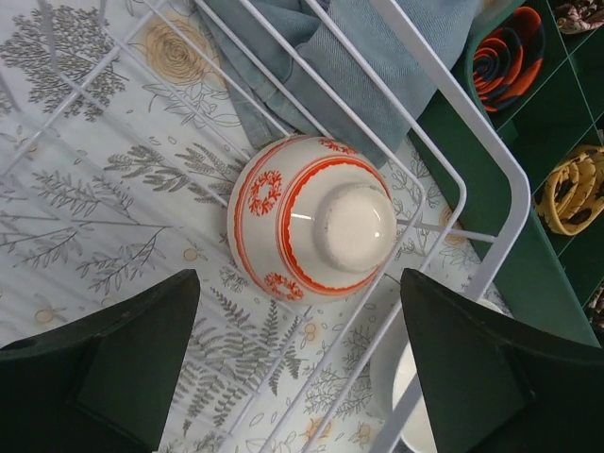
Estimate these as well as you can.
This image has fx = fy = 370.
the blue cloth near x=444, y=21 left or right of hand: right
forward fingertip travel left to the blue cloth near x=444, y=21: 5 inches
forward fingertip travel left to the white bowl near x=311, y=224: 2 inches
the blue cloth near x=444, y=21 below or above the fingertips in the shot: above
